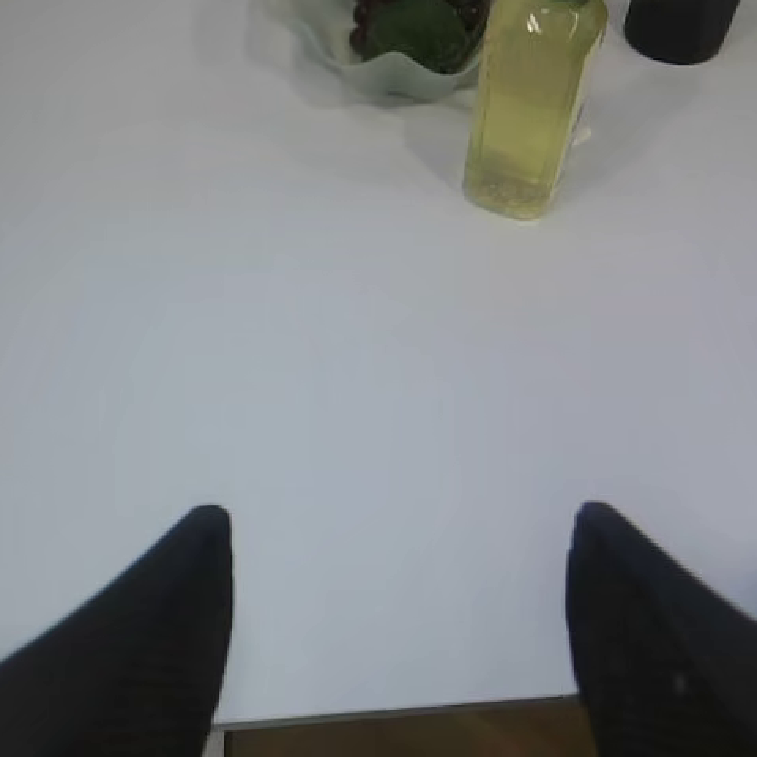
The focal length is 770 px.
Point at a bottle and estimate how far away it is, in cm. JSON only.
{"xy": [541, 43], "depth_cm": 41.0}
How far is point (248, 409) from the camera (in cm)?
42.1
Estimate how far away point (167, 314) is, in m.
0.457
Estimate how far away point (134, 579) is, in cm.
9.3
